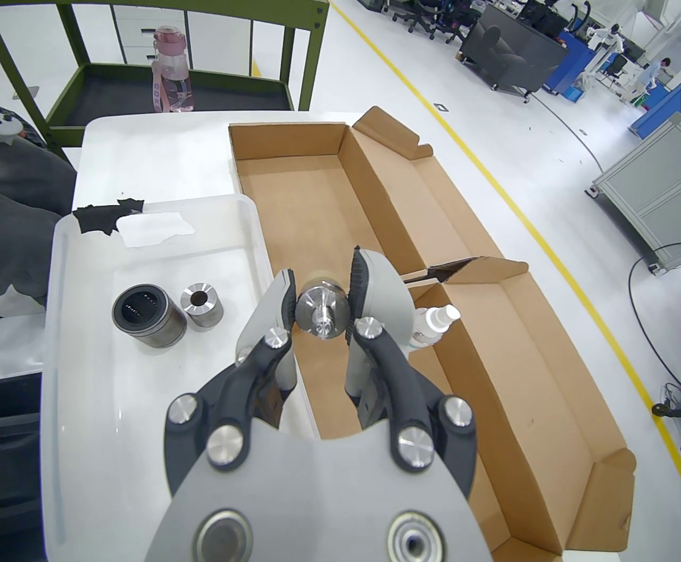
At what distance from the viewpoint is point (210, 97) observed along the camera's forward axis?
0.810m

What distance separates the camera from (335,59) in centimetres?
207.7

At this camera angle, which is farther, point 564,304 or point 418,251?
point 564,304

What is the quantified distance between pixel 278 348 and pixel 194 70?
3.518 feet

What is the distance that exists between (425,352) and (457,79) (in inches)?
130.86

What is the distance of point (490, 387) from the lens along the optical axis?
286 mm

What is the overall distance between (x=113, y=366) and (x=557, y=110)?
4857 millimetres

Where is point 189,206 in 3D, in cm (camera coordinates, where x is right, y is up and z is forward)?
(-16.2, 7.2, 28.4)

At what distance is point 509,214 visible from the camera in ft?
5.254

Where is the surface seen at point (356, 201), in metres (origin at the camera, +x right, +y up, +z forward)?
(0.043, 0.126, 0.466)

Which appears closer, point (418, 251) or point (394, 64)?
point (418, 251)

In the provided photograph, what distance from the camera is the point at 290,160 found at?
18.84 inches

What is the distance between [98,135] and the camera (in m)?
0.420

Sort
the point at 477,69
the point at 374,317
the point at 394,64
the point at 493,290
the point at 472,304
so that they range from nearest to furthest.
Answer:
the point at 374,317
the point at 472,304
the point at 493,290
the point at 394,64
the point at 477,69

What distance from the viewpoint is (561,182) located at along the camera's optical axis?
205.9cm

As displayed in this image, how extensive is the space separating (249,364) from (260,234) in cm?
22.4

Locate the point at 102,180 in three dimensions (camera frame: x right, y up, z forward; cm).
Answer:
(-36.1, 14.1, 38.1)

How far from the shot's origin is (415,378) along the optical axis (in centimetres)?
7.4

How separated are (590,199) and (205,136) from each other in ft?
9.909

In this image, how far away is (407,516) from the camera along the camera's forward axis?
46mm

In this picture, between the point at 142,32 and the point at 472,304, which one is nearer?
the point at 472,304

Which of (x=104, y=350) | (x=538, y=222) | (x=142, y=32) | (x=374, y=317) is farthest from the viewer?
(x=538, y=222)

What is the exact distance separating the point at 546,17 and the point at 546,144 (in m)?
1.302
